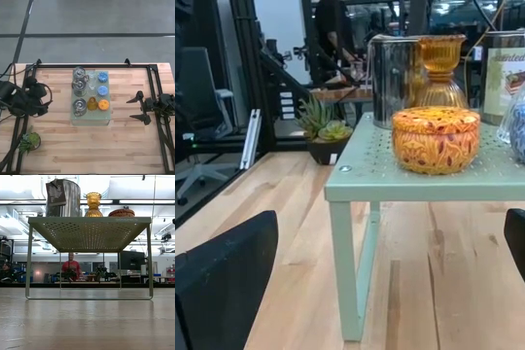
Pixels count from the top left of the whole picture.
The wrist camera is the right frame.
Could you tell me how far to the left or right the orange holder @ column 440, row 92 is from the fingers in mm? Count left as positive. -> -47
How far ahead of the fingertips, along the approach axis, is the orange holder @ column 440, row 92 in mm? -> 190
